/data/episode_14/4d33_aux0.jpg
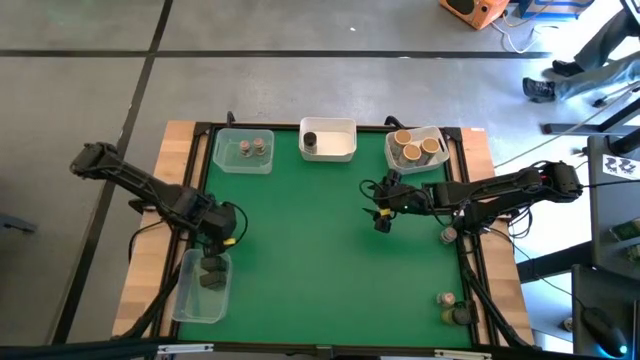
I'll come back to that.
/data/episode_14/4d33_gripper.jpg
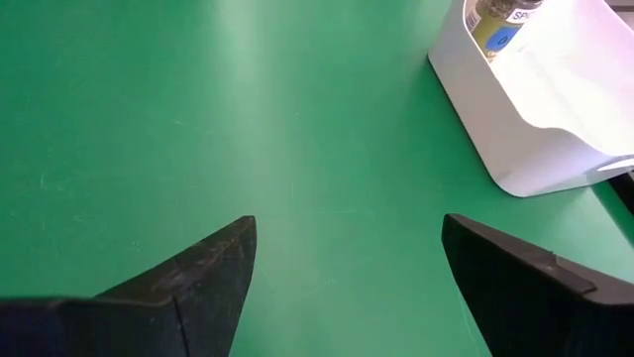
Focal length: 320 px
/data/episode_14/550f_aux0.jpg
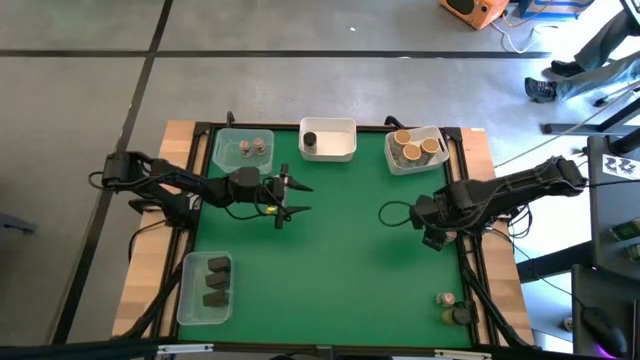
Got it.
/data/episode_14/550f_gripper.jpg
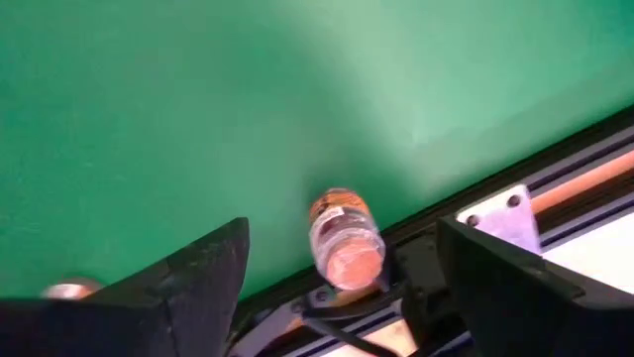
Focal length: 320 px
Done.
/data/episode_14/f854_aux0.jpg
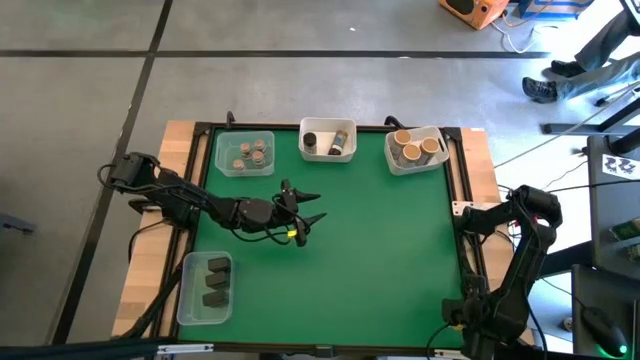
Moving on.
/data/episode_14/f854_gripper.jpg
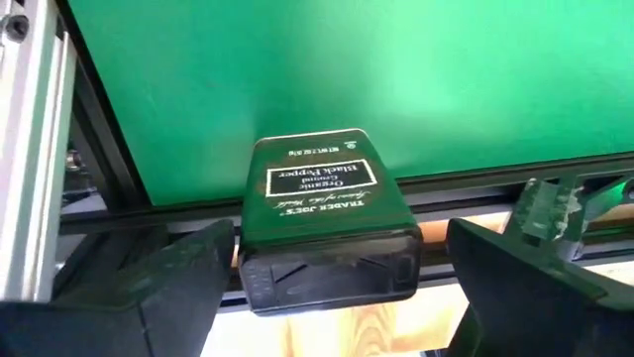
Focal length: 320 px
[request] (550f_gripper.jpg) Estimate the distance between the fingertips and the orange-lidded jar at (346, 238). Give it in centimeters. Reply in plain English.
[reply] The distance from the fingertips to the orange-lidded jar at (346, 238) is 7.0 centimeters.
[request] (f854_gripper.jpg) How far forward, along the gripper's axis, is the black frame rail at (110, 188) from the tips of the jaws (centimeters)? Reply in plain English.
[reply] The black frame rail at (110, 188) lies ahead of the gripper tips, along the gripper axis, by 6.4 centimeters.
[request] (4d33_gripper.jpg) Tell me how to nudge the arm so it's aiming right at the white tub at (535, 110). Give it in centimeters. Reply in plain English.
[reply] The alignment correction needed for the white tub at (535, 110) in the tool frame is 21.2 centimeters to the right and 0.6 centimeters up.
